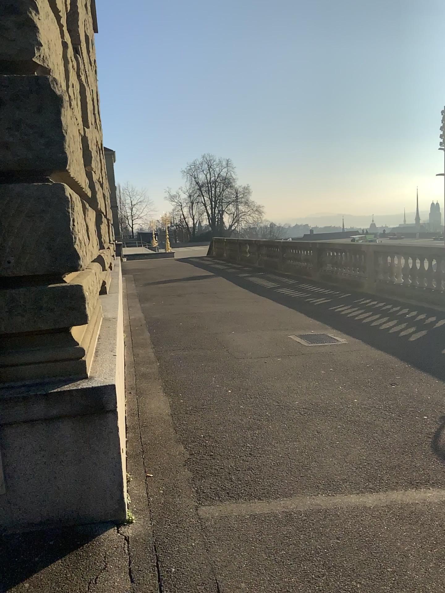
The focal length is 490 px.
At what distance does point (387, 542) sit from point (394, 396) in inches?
77.1

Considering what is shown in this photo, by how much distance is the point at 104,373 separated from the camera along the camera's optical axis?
105 inches

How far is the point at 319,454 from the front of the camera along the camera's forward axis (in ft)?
10.6

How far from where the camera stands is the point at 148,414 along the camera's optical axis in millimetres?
3980

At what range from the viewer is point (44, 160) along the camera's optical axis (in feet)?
7.79

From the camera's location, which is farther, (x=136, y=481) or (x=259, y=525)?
(x=136, y=481)

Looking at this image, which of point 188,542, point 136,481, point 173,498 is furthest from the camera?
point 136,481

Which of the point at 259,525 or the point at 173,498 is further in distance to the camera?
the point at 173,498

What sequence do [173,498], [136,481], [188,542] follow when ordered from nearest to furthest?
[188,542] → [173,498] → [136,481]

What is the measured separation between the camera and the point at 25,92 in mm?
2342

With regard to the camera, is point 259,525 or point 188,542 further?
point 259,525

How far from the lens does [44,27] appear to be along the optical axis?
2.36 meters

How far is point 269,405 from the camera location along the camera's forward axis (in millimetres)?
4012

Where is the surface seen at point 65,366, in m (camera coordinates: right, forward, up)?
(-0.80, 2.52, -0.39)

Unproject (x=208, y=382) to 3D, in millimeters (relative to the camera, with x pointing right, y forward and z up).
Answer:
(-119, 4531, -850)

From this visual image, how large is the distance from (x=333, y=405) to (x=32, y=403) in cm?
245

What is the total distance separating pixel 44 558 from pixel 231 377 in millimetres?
2601

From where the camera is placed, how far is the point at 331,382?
14.6ft

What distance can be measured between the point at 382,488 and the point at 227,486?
89 cm

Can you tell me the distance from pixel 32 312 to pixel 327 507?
6.05ft

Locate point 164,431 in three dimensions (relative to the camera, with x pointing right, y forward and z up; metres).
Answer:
(-0.42, 3.66, -1.05)

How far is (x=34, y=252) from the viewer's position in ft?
8.00

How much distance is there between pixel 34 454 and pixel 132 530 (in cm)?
62
